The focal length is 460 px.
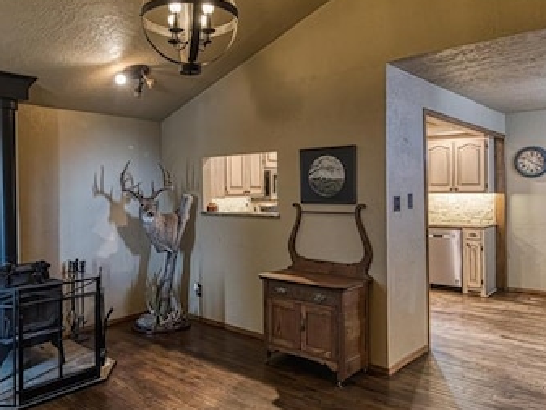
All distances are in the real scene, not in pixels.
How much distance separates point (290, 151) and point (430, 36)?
4.85 ft

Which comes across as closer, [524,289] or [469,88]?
[469,88]

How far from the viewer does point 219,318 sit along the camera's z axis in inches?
198

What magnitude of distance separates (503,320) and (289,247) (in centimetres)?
275

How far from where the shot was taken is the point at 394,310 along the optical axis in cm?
391

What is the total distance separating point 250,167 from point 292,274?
2816 millimetres

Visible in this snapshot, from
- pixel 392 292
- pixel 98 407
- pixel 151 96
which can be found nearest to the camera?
pixel 98 407

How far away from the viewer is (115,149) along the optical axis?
4.95 meters

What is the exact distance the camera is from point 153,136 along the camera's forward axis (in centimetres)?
537

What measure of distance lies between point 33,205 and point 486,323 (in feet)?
16.0

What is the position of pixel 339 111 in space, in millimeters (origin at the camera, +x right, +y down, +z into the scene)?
(535, -796, 3980)

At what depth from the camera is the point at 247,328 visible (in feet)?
15.6

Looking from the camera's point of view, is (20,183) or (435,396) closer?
(435,396)

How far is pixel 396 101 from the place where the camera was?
3.85 meters

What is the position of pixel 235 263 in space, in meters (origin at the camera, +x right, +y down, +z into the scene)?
(-0.41, 0.60, 4.83)

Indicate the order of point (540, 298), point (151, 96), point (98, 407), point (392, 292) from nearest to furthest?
point (98, 407)
point (392, 292)
point (151, 96)
point (540, 298)

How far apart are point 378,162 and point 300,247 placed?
1.05 metres

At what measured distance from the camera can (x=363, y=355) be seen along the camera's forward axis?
385cm

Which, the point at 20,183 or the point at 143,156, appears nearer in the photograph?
the point at 20,183

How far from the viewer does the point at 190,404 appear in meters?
3.23

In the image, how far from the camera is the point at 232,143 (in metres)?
4.75

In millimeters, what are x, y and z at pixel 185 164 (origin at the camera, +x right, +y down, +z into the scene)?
(-1024, -468, 5221)

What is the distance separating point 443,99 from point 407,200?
4.35 ft
